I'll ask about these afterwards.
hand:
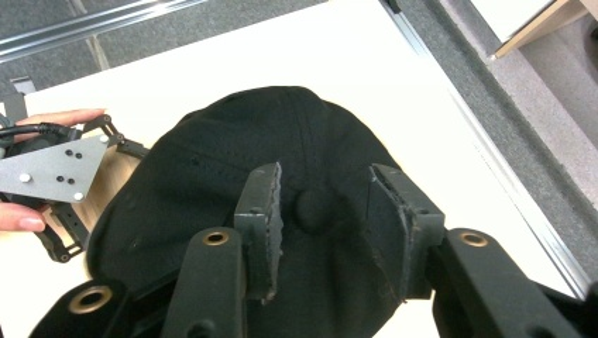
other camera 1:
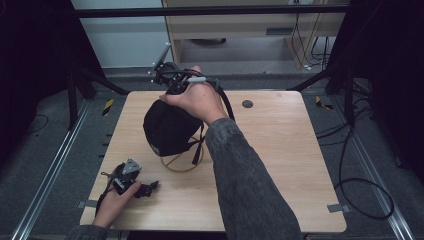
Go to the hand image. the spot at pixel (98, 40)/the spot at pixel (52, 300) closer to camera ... spot at pixel (52, 300)
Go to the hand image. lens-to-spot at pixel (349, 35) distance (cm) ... 46.6
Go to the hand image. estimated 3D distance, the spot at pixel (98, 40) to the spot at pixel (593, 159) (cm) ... 192.9
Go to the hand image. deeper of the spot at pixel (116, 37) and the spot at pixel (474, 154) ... spot at pixel (116, 37)
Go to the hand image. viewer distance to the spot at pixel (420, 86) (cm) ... 45.8
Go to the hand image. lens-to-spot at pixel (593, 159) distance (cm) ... 121.2
